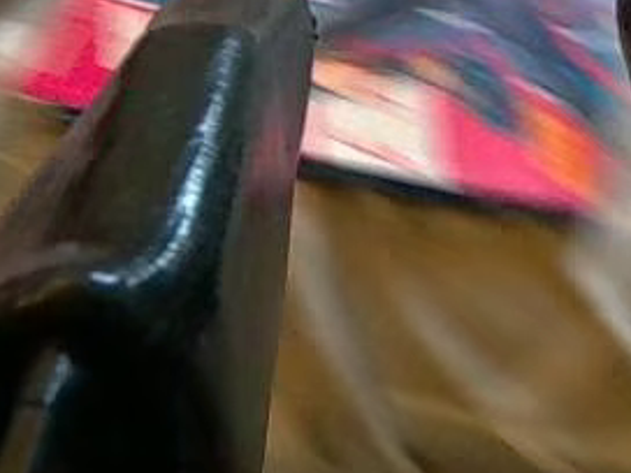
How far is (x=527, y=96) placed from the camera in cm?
32.2

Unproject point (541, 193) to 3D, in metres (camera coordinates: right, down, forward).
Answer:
(0.075, -0.014, 0.304)

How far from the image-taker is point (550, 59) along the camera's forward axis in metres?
0.33

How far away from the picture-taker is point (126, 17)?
35.8 cm

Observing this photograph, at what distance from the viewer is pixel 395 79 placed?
0.33 meters

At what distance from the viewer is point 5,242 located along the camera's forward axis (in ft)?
0.24

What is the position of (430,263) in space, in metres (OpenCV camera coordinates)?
(0.039, 0.009, 0.317)

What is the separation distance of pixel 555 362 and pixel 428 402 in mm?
45

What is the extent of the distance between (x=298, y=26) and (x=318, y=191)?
0.791ft

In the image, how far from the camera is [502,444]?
314mm

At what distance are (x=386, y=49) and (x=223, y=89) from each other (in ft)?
0.92

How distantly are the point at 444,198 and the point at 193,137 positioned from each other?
0.26m

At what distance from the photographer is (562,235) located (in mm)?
308

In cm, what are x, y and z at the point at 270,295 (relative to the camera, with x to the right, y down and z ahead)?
(-0.3, 0.5, 7.7)

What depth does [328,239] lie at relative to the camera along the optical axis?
0.33 metres

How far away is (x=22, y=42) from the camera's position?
37.3cm

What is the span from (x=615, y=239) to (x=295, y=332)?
11.3 centimetres
